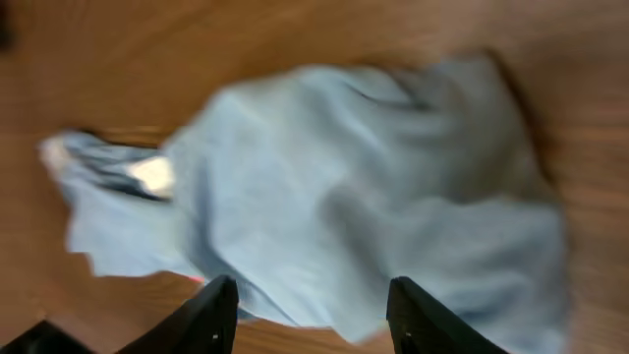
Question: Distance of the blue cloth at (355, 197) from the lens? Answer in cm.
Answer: 16.0 centimeters

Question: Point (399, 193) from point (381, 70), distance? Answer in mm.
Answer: 59 millimeters

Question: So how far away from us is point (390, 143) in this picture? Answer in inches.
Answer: 5.7 inches

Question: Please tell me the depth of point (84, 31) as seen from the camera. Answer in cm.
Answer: 26.8 centimeters

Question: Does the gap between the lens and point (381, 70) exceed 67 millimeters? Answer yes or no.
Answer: Yes

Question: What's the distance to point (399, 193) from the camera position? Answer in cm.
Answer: 15.1 centimeters

